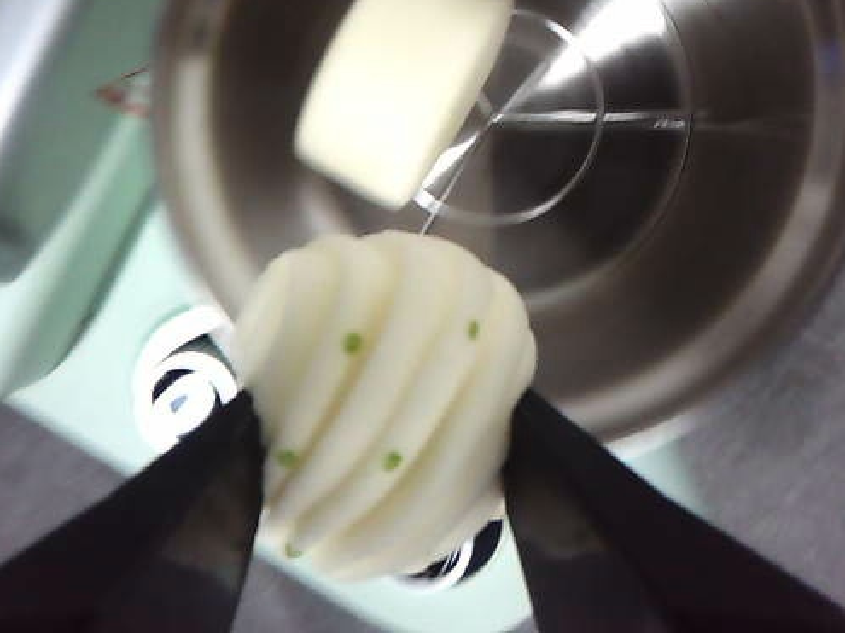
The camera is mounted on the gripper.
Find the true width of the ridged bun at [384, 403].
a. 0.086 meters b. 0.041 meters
b. 0.041 meters

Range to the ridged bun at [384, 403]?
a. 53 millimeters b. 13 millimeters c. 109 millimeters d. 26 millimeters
c. 109 millimeters

